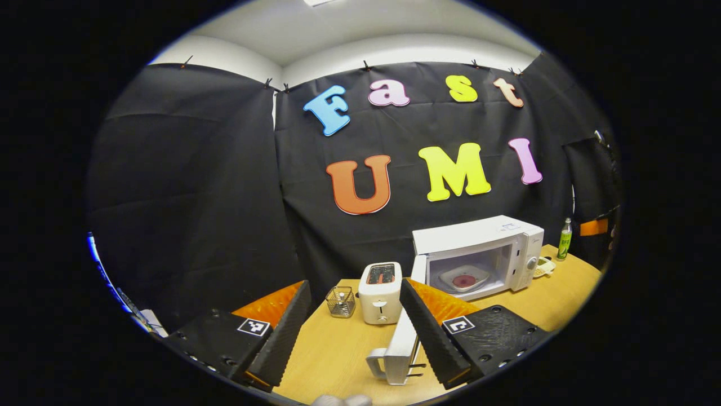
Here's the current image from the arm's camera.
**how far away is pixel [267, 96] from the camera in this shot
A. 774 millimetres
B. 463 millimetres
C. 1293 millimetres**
A

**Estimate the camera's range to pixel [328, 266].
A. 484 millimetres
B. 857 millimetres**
B

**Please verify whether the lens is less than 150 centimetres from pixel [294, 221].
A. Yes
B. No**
A

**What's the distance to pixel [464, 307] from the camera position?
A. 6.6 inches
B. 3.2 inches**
B

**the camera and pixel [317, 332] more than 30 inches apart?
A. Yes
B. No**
B

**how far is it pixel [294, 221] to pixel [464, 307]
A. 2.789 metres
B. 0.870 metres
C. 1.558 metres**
B

